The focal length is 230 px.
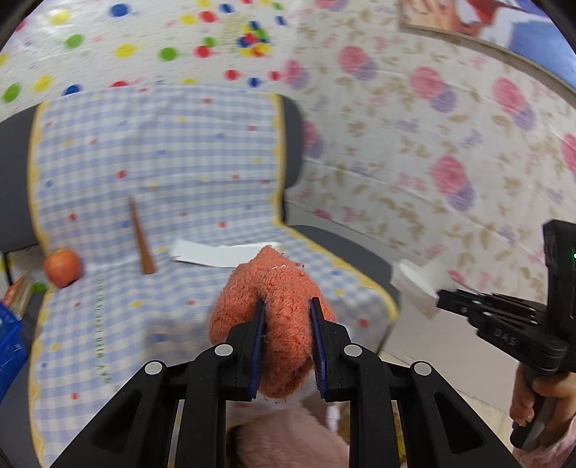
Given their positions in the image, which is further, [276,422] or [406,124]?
[406,124]

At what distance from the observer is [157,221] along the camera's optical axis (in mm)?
420

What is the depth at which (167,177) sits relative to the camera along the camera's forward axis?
40.3 centimetres

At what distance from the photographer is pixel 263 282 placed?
12.2 centimetres

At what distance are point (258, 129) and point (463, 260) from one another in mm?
657

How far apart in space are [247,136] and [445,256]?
2.056ft

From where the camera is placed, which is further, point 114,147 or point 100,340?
point 114,147

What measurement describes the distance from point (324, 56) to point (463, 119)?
498mm

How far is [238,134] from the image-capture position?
1.576ft

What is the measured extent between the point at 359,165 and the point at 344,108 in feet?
0.64

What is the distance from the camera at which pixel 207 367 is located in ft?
0.20

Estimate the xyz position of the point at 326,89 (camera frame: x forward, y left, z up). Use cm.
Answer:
(67.0, -13.0, 49.1)

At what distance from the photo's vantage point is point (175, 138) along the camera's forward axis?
0.39 meters

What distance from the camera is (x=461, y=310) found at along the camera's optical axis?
0.15m

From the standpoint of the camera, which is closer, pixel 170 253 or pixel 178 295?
pixel 178 295

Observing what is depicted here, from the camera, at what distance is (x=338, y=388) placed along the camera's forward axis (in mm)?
58

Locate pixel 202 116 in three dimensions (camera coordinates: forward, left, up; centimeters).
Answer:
(42.2, 17.8, 25.0)
